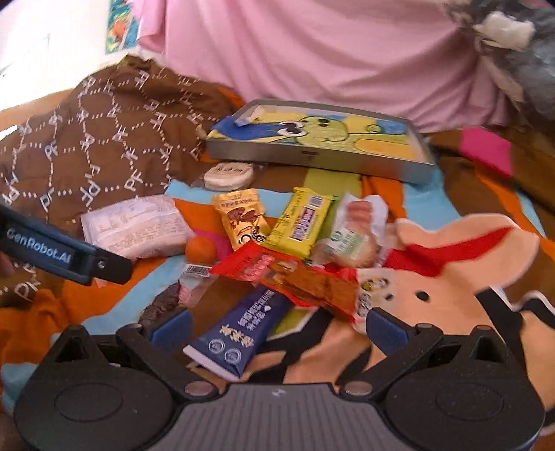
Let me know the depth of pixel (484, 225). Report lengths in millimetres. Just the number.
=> 238
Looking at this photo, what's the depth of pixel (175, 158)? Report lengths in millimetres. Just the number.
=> 418
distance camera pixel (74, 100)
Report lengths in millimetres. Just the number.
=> 384
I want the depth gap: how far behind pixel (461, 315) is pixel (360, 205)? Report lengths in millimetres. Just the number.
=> 151
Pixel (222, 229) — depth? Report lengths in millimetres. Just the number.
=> 330
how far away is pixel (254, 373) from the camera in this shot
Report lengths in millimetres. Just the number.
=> 171
